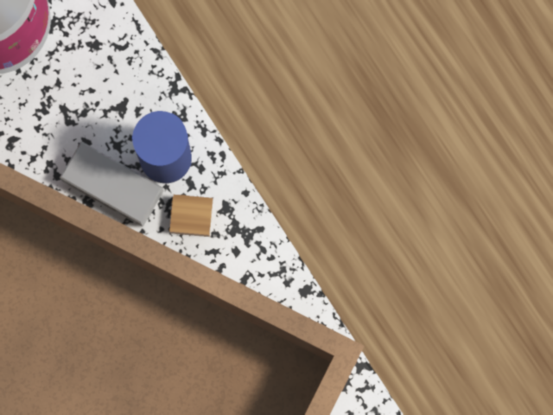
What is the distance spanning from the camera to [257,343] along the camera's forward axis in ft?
4.500

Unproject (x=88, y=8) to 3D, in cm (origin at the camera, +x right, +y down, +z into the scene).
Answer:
(-11.0, -11.7, 139.6)

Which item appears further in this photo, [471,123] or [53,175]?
[471,123]

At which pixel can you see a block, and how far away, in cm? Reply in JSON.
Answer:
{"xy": [111, 183], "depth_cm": 136.6}

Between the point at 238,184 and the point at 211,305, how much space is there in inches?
2.85

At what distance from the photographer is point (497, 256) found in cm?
213.3

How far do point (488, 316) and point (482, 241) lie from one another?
0.068 m

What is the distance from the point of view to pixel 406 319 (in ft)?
6.976

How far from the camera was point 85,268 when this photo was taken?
137.6 cm

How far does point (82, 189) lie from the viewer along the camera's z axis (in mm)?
1366

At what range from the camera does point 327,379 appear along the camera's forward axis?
129.8 cm

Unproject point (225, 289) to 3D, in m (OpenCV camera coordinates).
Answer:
(-0.028, 0.045, 1.303)

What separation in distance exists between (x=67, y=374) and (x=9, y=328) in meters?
0.043

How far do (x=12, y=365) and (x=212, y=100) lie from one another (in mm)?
806

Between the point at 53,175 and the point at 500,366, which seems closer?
the point at 53,175

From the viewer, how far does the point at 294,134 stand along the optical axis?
7.036ft

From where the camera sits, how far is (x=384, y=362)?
2.122 metres
